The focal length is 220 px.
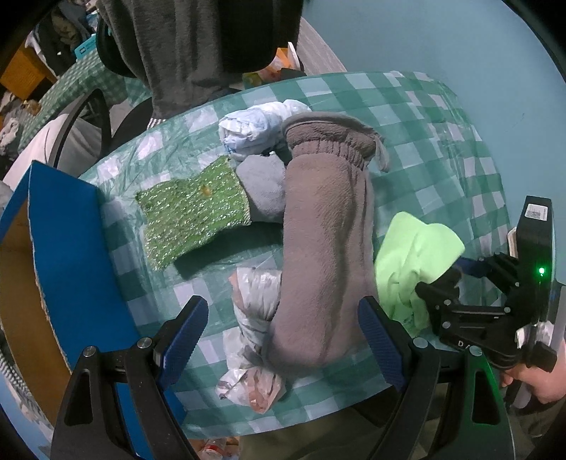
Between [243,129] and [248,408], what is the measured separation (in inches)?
11.01

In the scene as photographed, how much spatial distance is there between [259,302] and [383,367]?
0.100 metres

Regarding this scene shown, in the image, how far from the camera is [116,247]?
0.638 ft

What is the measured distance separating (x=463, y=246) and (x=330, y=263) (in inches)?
5.97

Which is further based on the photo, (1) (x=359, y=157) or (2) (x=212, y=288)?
(2) (x=212, y=288)

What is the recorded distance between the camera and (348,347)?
0.555 ft

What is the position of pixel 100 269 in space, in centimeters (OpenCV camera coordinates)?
(-19.2, 3.2, 17.0)

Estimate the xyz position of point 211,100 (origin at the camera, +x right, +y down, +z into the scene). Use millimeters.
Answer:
(-165, -322, 411)

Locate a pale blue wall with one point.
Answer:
(460, 42)

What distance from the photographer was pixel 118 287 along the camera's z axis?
189 millimetres

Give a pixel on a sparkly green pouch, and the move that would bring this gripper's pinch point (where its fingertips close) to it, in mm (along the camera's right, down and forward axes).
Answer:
[194,216], offset (-70, -53, 34)

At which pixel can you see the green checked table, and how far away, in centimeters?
(435, 148), 21.9 centimeters

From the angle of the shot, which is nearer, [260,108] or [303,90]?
[260,108]

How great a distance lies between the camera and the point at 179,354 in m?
0.077

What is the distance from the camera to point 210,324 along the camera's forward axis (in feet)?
0.637

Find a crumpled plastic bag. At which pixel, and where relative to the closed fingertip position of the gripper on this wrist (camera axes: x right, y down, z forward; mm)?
(253, 339), offset (-22, 44, 26)

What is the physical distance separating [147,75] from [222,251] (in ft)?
1.679

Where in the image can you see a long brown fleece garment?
(325, 240)

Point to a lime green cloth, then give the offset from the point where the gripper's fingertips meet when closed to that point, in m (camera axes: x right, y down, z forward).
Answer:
(414, 254), offset (0.124, -0.020, 0.046)

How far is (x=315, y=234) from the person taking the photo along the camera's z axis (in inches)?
5.26

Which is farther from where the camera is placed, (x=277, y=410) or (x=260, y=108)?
(x=277, y=410)

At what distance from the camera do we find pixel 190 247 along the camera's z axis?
6.51 inches

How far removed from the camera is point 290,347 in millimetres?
140
